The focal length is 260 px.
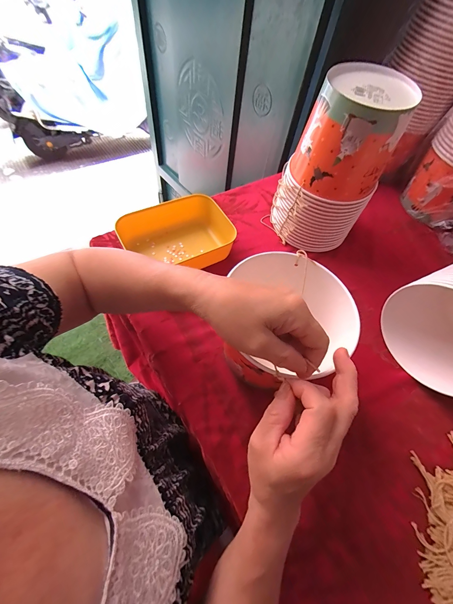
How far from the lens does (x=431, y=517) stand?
0.319m

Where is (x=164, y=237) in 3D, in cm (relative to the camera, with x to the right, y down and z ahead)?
(-12.4, -13.0, 52.1)

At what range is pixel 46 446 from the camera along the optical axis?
18.7cm

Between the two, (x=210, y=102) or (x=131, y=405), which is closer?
(x=131, y=405)

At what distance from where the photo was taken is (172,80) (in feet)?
2.970

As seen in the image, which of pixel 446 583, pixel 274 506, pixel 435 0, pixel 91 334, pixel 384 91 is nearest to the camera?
pixel 274 506

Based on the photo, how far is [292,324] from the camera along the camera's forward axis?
20.7cm

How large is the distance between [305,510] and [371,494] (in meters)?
0.089

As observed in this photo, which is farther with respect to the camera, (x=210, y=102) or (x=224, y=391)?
(x=210, y=102)

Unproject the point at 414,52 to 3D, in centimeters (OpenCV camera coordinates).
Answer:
(35.4, -46.9, 48.8)

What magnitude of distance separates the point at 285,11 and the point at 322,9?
115mm

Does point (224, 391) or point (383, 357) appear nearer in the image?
point (224, 391)

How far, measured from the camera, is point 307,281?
0.342 m

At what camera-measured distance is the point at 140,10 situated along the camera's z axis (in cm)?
84.0

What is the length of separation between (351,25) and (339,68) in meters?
0.234

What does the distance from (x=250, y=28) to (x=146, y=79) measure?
1.899 feet

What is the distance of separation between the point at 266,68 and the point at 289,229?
1.341 ft

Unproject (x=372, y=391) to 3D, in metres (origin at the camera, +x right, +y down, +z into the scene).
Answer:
(0.221, 0.136, 0.394)

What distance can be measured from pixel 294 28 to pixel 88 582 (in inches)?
33.10

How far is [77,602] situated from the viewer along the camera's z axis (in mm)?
155

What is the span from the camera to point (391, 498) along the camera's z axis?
0.328 metres

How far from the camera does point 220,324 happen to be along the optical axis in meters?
0.212

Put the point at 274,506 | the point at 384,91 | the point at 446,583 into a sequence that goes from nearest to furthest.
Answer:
the point at 274,506, the point at 446,583, the point at 384,91
